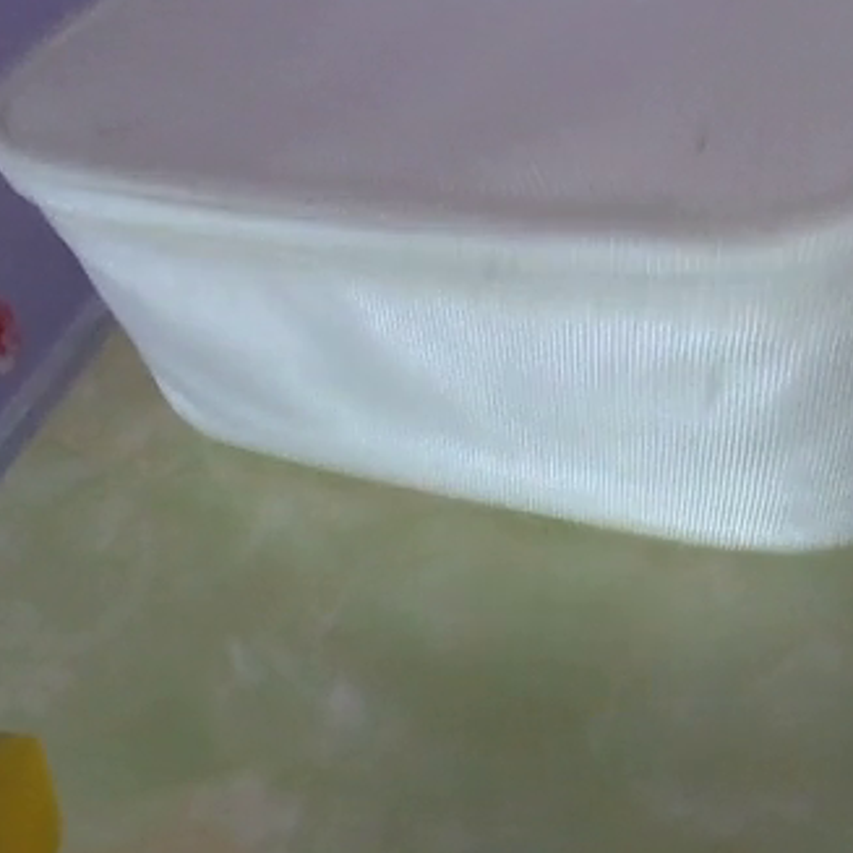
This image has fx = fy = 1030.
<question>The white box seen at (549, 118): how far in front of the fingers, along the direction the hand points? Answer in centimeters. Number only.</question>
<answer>13.2</answer>
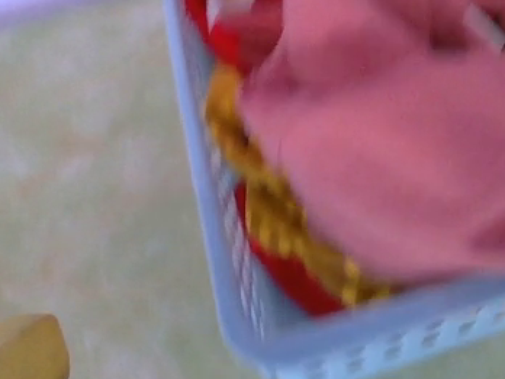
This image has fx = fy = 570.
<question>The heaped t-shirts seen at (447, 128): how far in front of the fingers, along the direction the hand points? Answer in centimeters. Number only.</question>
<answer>7.8</answer>
